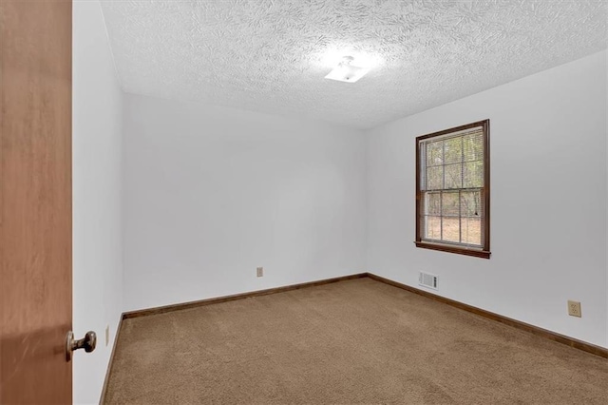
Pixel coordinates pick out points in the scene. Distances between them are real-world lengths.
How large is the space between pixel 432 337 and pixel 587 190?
1.81 m

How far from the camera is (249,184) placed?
407 cm

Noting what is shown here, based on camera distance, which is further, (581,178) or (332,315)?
(332,315)

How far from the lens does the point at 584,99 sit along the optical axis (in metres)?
2.64

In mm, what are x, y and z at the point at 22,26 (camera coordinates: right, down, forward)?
(-464, -290, 513)

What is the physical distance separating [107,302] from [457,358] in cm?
268

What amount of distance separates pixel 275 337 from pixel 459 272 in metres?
2.27

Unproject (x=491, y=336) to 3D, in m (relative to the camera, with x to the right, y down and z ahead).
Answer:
(1.74, 1.24, 2.88)

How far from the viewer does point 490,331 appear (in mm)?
2990

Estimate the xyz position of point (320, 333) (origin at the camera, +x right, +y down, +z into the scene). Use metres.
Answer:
(0.16, 1.24, 2.96)

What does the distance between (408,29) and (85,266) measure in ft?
7.97

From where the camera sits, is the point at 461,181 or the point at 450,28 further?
the point at 461,181

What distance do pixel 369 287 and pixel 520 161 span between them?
2.48 meters

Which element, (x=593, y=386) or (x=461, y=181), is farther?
(x=461, y=181)

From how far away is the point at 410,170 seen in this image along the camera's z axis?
4.32m

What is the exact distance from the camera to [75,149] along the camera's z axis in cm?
129

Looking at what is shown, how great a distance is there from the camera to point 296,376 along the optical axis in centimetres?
224

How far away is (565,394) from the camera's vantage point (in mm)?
2029

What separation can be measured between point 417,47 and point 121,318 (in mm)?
3733

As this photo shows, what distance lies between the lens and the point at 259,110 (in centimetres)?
408

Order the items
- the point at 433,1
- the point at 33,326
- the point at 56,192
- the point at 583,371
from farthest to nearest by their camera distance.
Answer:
the point at 583,371
the point at 433,1
the point at 56,192
the point at 33,326

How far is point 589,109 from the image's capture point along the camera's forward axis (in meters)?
2.62

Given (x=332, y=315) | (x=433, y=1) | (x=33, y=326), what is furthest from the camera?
(x=332, y=315)
